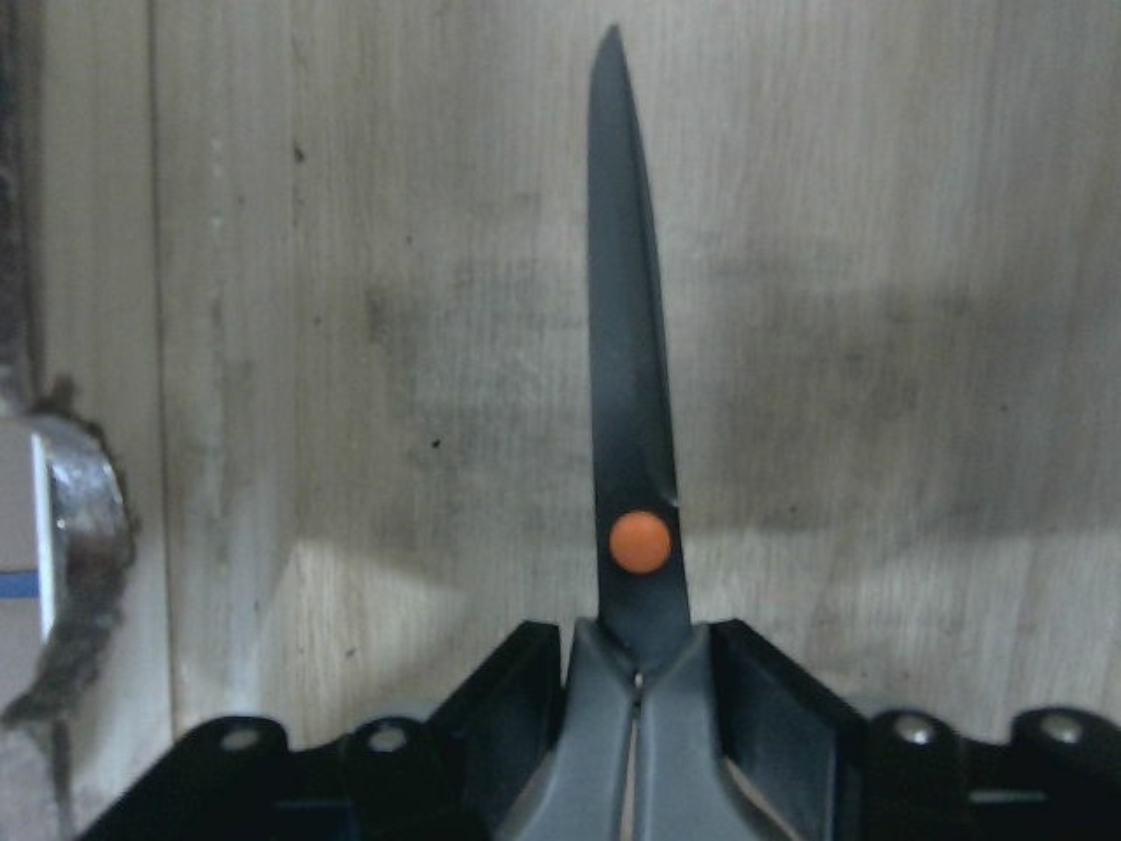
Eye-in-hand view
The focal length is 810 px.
I need the width of the dark blade near (x=643, y=608). No need to be exact. 12 millimetres
What's the distance to the dark blade near (x=643, y=608) from the camera position? No need to be exact. 129 millimetres
Length of the dark blade near (x=643, y=608) (longest side)? No need to be exact. 98 millimetres
